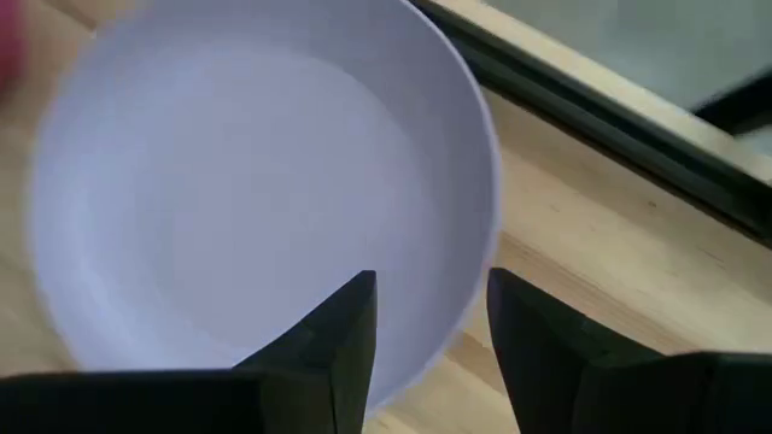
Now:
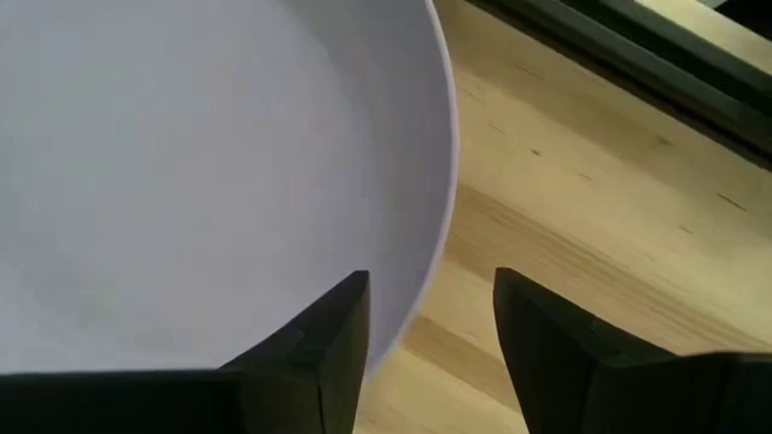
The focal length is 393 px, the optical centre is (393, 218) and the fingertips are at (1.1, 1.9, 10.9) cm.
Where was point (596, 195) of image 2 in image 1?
[600, 243]
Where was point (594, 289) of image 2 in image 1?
[598, 315]
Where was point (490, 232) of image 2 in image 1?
[515, 265]
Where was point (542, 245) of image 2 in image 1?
[556, 278]
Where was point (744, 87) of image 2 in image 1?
[703, 166]
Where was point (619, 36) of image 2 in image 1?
[609, 126]
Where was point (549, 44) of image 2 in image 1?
[557, 126]
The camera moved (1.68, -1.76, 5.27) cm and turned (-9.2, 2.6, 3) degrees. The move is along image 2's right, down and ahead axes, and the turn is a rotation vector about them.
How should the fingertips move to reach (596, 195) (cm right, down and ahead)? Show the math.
In image 1: (600, 243)
Lens distortion: small
Corrected for the turn = (600, 243) rotated by (9.2, -2.6, -3) degrees = (578, 170)
Disparity in y = 170 - 195 = -25 px
Pixels from centre = 170 - 218 = -48 px
Depth = (focal length * move down - pixels from centre * move ahead) / disparity = (393 * (-1.76) - (-48) * 5.27) / (-25) = (-691.68 - (-252.96)) / (-25) = -438.72 / (-25) = 17.5 cm
Right of the camera = (x - centre x) * depth / focal length = (596 - 393) * 17.5 / 393 = 9.0 cm
Down from the camera = (y - centre y) * depth / focal length = (195 - 218) * 17.5 / 393 = -1.0 cm
Offset = (right, down, depth) - fingertips = (9.0, -1.0, 17.5) - (1.1, 1.9, 10.9) = (7.9, -2.9, 6.6) cm
Is that point where the fingertips would close? no
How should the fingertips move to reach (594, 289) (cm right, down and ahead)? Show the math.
In image 1: (598, 315)
Lens distortion: small
Corrected for the turn = (598, 315) rotated by (9.2, -2.6, -3) degrees = (574, 239)
Disparity in y = 239 - 289 = -50 px
Pixels from centre = 239 - 218 = 21 px
Depth = (focal length * move down - pixels from centre * move ahead) / disparity = (393 * (-1.76) - 21 * 5.27) / (-50) = (-691.68 - 110.67) / (-50) = -802.35 / (-50) = 16.0 cm
Right of the camera = (x - centre x) * depth / focal length = (594 - 393) * 16.0 / 393 = 8.2 cm
Down from the camera = (y - centre y) * depth / focal length = (289 - 218) * 16.0 / 393 = 2.9 cm
Offset = (right, down, depth) - fingertips = (8.2, 2.9, 16.0) - (1.1, 1.9, 10.9) = (7.1, 1.0, 5.1) cm
Is that point where the fingertips would close? no
